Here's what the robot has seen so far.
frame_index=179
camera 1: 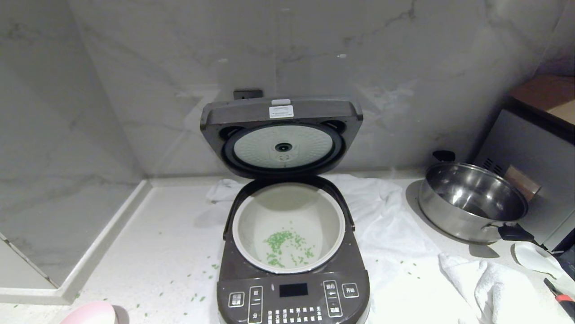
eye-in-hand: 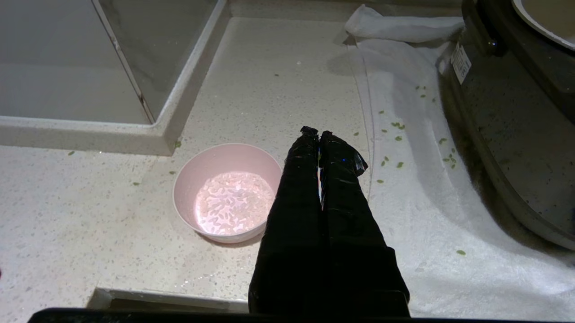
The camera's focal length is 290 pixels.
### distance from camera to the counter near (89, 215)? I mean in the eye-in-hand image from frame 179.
0.341 m.

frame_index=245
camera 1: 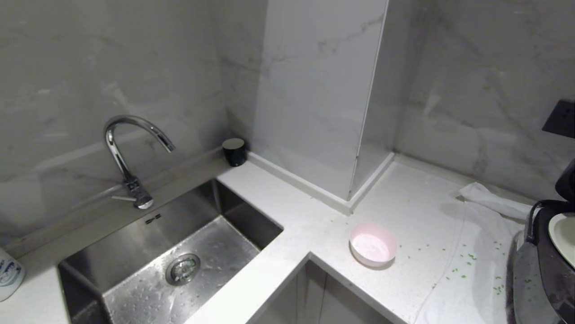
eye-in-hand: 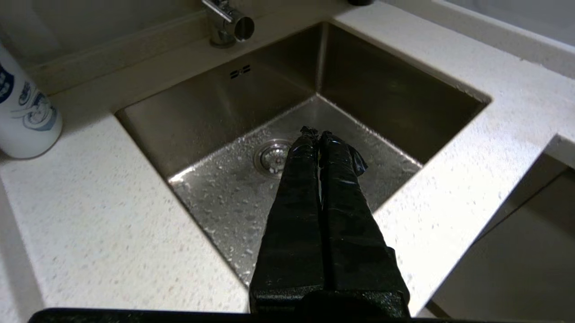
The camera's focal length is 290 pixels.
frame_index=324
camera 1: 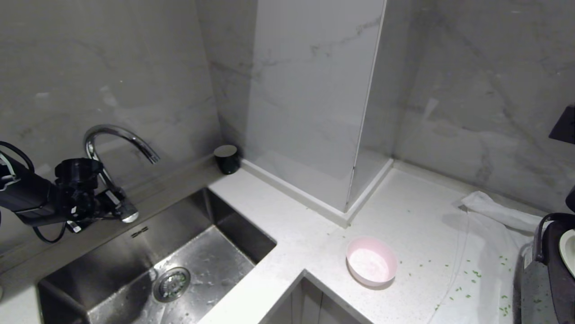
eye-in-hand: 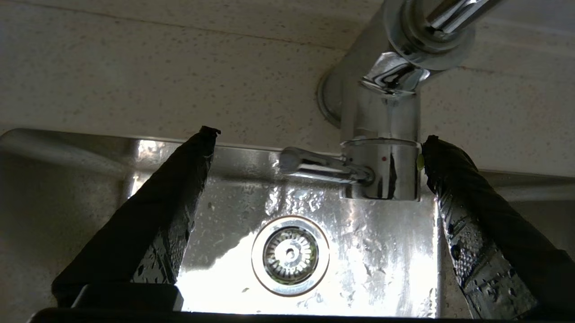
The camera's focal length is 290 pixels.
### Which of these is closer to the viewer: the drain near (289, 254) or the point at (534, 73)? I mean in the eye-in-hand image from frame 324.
The point at (534, 73).

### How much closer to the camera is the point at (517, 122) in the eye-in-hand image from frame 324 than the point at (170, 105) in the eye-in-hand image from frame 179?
0.138 m.

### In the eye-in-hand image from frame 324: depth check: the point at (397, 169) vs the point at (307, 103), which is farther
The point at (307, 103).

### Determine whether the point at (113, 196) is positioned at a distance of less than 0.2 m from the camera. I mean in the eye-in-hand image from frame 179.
No.

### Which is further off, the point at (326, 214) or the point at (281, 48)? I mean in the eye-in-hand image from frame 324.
The point at (326, 214).

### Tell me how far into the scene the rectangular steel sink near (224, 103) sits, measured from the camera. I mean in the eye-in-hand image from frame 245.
0.618 m.

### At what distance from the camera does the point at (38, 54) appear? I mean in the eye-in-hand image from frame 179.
0.301 m.

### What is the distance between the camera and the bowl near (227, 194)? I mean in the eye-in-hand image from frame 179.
0.357 m.

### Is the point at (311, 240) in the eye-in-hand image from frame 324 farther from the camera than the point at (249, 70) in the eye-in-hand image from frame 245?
No.

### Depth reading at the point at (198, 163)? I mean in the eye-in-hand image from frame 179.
0.346 m.

